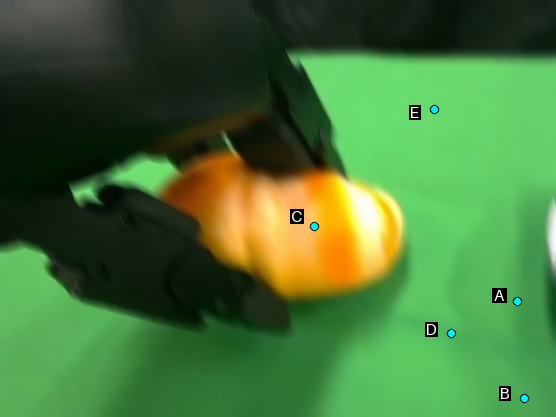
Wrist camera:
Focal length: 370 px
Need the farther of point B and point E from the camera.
Point E.
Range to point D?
12.5 cm.
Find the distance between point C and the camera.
11.9 cm.
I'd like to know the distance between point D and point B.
2.6 cm.
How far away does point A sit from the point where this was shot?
13.1 cm.
